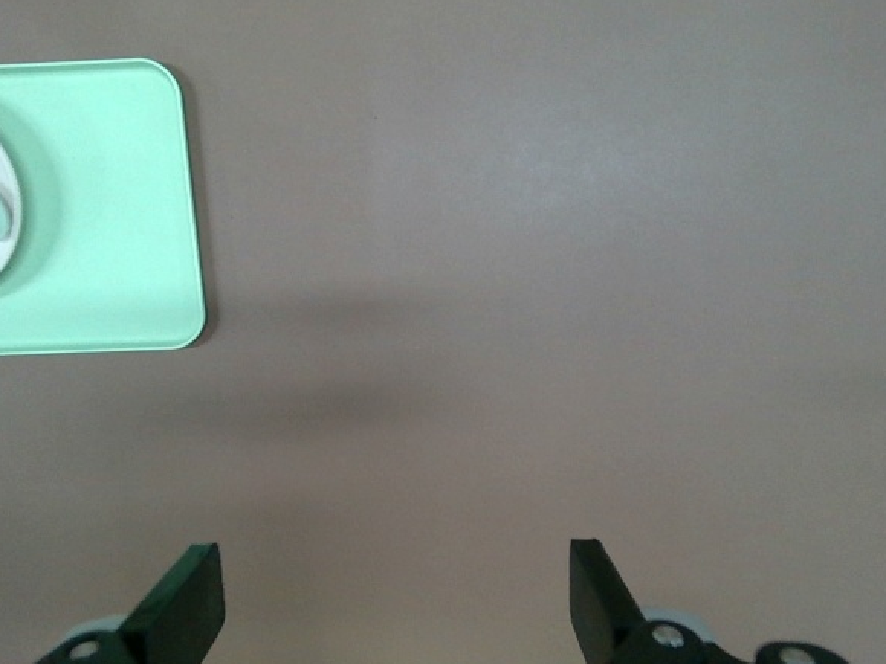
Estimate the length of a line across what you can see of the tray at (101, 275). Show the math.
True size ~ 26.9 cm
Edge pixels: (63, 63), (75, 351)
Size in pixels = sqrt((75 - 63)**2 + (351 - 63)**2) = 288 px
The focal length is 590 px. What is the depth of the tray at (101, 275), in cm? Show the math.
Depth = focal length * true size / size in pixels = 590 * 26.9 / 288 = 55.1 cm
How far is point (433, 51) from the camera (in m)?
0.522
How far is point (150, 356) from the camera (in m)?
0.582
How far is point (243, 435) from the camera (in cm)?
59.4
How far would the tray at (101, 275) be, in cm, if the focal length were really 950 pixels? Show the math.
Depth = focal length * true size / size in pixels = 950 * 26.9 / 288 = 88.7 cm
